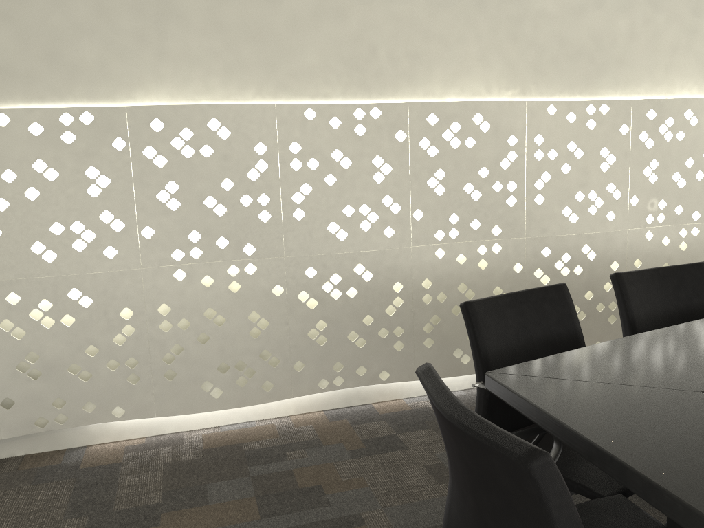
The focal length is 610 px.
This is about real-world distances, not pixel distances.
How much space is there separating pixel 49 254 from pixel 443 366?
182cm

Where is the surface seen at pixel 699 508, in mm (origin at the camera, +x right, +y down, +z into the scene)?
(483, 339, 847)

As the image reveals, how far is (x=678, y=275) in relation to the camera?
6.97 feet

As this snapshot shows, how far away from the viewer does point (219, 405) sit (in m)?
2.67

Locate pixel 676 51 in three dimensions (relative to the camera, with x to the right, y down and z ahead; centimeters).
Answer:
(167, -110, 314)

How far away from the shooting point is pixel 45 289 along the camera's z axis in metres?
2.41

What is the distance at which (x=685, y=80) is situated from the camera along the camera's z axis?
10.4ft

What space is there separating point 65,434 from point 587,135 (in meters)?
2.77

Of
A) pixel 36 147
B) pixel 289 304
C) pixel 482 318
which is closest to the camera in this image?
pixel 482 318

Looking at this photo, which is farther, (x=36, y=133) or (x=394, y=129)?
(x=394, y=129)

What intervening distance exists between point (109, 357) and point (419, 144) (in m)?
1.65

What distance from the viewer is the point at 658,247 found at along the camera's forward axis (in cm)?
323

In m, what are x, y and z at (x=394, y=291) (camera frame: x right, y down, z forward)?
(0.20, 0.13, 2.83)

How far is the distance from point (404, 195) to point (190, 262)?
0.99 meters

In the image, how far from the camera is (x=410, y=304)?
9.42ft

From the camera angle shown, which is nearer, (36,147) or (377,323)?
(36,147)

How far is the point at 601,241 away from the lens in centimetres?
309

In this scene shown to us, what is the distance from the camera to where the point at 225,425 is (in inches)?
109

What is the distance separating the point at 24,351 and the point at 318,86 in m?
1.63

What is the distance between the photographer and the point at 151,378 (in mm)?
2592

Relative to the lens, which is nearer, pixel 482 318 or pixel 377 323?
pixel 482 318

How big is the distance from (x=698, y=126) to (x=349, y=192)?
190 cm

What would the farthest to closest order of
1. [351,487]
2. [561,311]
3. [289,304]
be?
[289,304]
[351,487]
[561,311]
